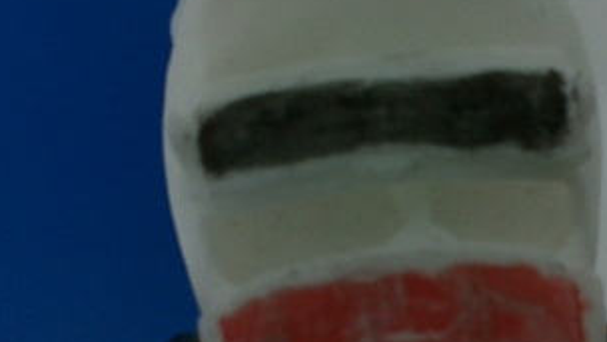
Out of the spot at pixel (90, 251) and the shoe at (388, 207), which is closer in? the shoe at (388, 207)
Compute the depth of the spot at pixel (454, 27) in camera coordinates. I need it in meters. 0.10 meters
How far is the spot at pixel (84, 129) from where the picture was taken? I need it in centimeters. 20 centimeters
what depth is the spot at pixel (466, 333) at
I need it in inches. 4 inches
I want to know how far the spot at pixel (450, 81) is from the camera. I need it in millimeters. 96 millimeters
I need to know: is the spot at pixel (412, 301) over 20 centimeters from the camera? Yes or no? no
